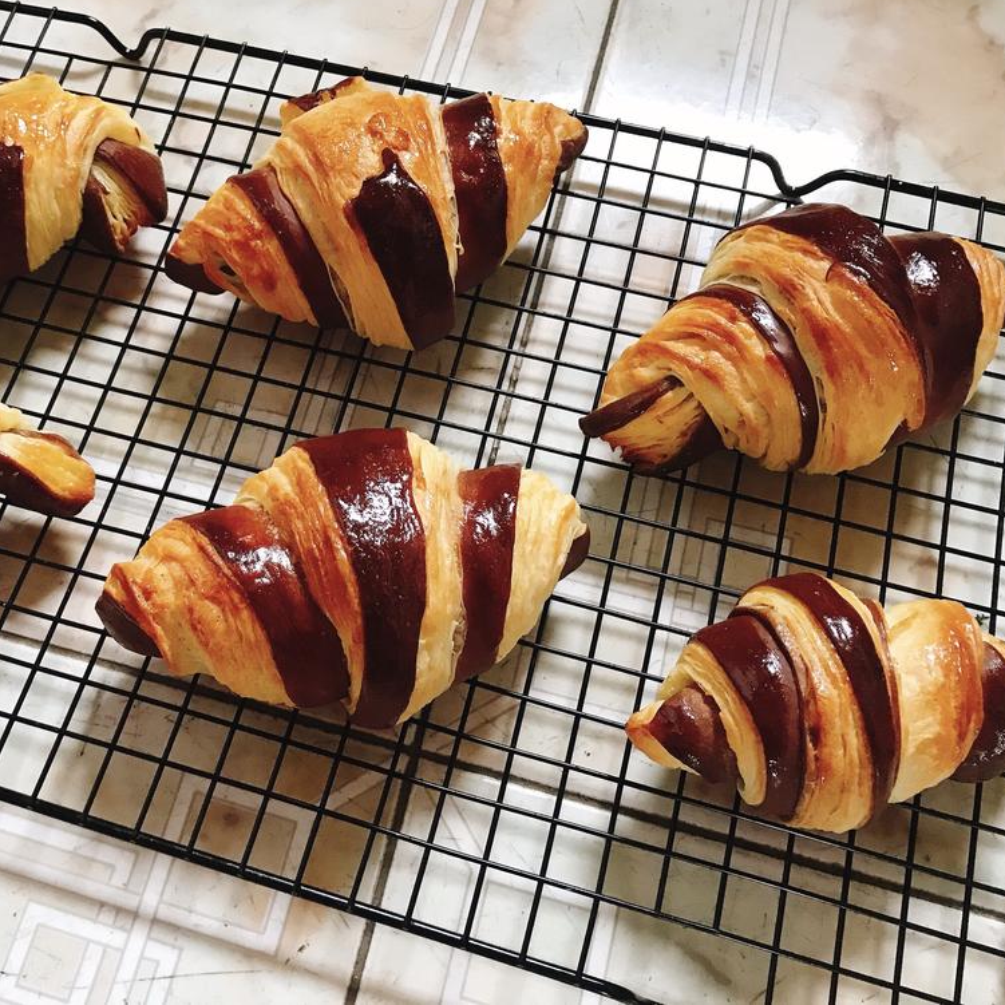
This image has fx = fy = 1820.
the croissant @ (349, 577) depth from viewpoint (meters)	0.47
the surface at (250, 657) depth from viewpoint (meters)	0.48
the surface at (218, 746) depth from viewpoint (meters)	0.51
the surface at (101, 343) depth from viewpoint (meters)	0.58
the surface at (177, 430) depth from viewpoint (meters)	0.56
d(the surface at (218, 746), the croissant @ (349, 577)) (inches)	3
